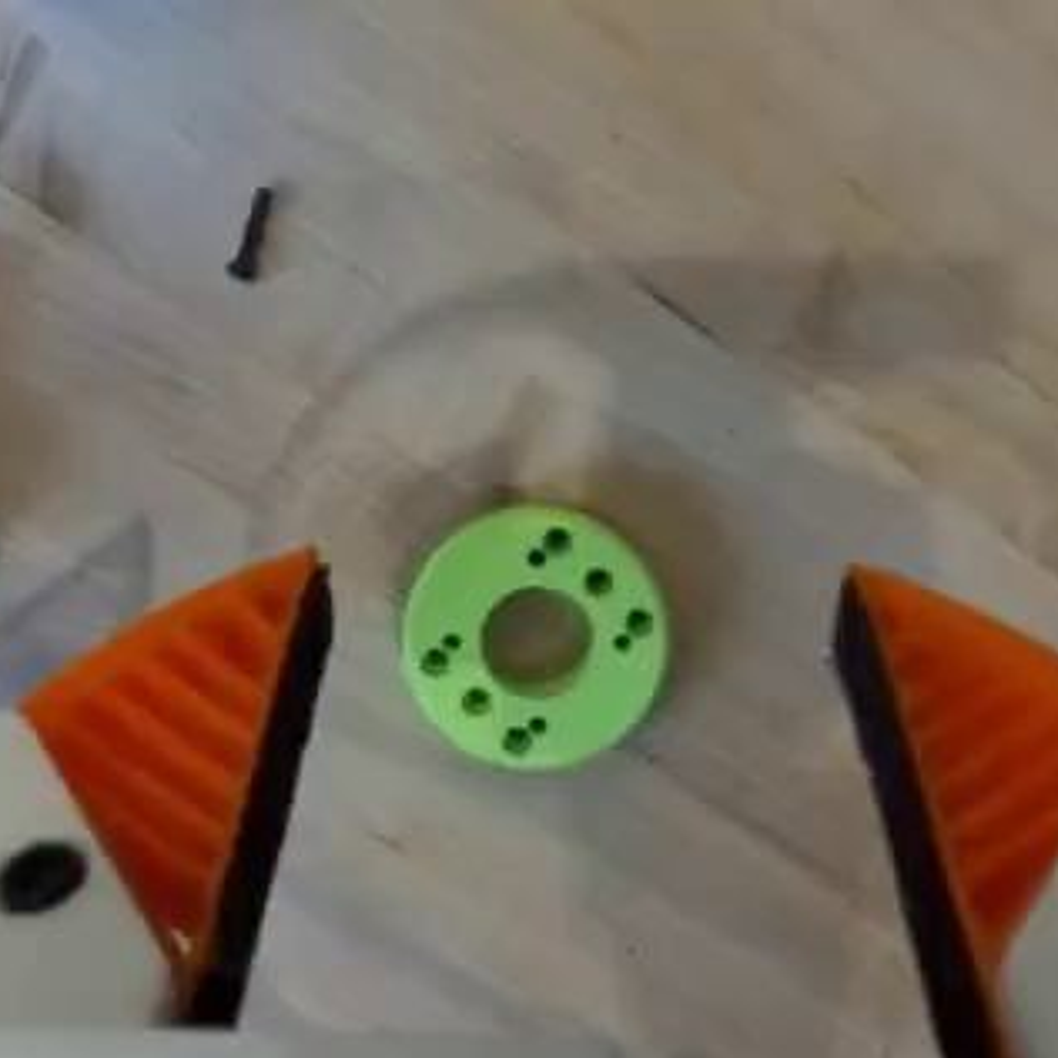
1. Looking at this photo, what's the depth of the green disc (cm)? A rough figure will do. Don't use digits.
Forty-two centimetres
2. In this picture, how far from the camera is the loose screw (cm)? A rough figure will do. Don't use digits.
Forty centimetres
3. Any idea how wide the green disc is (cm)? A rough figure will do. Don't use digits.
Nine centimetres
